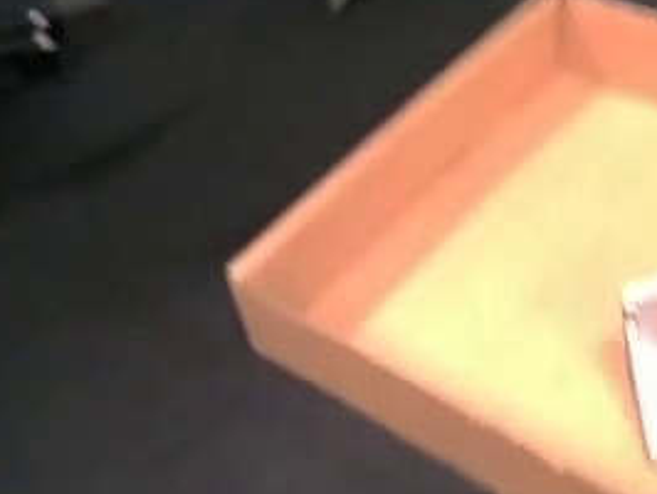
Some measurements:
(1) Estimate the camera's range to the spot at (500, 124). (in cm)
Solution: 42.5 centimetres from the camera.
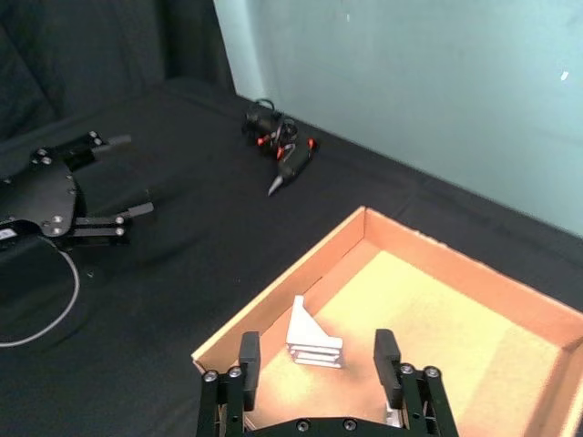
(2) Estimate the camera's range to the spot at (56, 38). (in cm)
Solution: 66.4 centimetres from the camera.
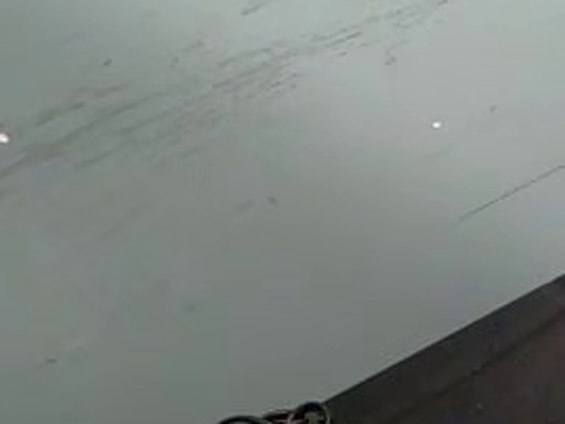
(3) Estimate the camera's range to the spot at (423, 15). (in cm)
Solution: 69.4 centimetres from the camera.
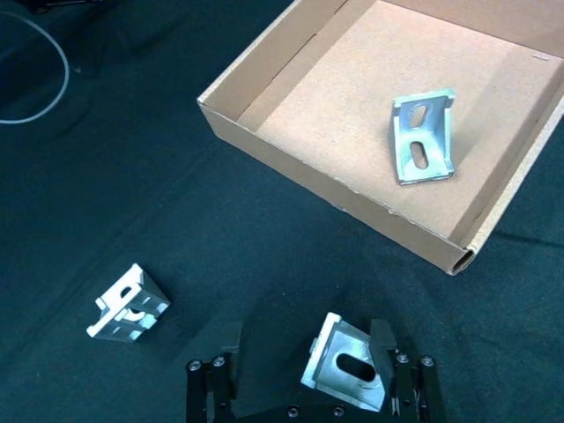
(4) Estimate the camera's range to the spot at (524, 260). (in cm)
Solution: 20.3 centimetres from the camera.
